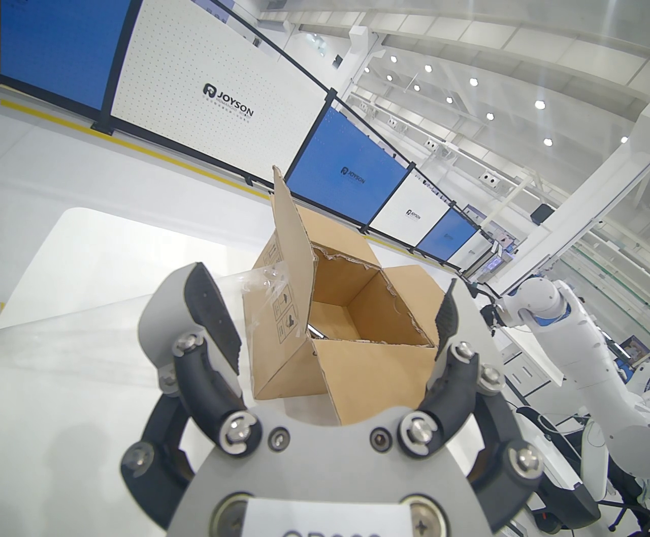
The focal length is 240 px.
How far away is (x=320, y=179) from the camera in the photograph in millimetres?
2661

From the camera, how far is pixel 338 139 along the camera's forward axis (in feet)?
7.934

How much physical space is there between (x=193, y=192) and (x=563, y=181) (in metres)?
6.974

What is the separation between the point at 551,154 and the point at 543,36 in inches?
92.19

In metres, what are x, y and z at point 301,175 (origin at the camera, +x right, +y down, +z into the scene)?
(-0.302, -0.982, 2.550)

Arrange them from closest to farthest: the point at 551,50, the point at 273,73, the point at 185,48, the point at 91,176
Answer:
the point at 91,176 < the point at 185,48 < the point at 273,73 < the point at 551,50

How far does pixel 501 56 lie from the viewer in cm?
447.3

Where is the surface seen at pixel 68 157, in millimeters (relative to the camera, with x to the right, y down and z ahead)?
(-1521, -645, 1293)

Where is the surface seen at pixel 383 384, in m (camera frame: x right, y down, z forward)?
(0.066, 0.142, 0.297)

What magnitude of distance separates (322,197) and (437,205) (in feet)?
6.079

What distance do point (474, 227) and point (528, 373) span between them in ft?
8.930

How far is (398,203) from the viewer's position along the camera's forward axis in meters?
3.313

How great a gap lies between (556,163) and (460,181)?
6.567ft

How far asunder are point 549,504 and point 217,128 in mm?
3396

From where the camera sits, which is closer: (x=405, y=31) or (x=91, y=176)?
(x=91, y=176)

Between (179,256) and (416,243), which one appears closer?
(179,256)

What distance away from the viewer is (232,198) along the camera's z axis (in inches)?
81.08

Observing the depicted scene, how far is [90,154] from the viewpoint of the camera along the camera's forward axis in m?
1.416

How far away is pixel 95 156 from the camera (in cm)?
143.4

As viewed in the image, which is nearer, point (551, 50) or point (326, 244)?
point (326, 244)

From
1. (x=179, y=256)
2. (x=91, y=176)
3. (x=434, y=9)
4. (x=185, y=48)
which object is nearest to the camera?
(x=179, y=256)

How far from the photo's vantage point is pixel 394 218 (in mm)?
3491

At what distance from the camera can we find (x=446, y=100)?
6.172m
